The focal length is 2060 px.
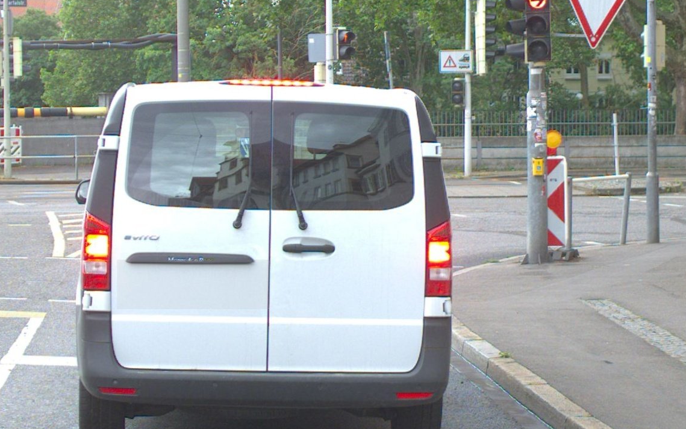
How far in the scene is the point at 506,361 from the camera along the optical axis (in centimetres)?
1410

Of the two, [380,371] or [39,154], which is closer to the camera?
[380,371]

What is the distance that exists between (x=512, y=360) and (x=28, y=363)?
11.0ft

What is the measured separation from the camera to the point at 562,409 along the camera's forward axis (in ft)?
38.8

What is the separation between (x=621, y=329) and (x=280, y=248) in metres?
7.29

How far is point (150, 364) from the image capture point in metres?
9.68

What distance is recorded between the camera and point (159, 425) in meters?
10.1

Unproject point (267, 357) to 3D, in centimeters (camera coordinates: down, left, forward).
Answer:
(67, 36, 972)

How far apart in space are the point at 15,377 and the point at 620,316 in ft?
19.7

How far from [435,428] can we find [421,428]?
0.07m

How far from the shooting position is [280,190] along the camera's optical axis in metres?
9.63

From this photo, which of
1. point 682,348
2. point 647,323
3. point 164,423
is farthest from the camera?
point 647,323

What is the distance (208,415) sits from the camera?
9.63 m

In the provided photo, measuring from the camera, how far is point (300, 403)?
9.65 metres

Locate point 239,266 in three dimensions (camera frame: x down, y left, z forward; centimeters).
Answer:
(24, 48, 967)

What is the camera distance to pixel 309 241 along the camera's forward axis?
969 cm

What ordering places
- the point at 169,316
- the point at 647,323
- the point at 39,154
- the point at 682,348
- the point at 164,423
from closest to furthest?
1. the point at 169,316
2. the point at 164,423
3. the point at 682,348
4. the point at 647,323
5. the point at 39,154

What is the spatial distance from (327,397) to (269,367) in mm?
305

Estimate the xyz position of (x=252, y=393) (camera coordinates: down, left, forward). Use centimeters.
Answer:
(83, 42, 961)

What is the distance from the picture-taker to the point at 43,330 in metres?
16.4

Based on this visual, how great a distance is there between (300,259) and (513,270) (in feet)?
43.7

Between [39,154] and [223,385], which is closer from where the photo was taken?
[223,385]

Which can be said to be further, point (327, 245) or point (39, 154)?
point (39, 154)
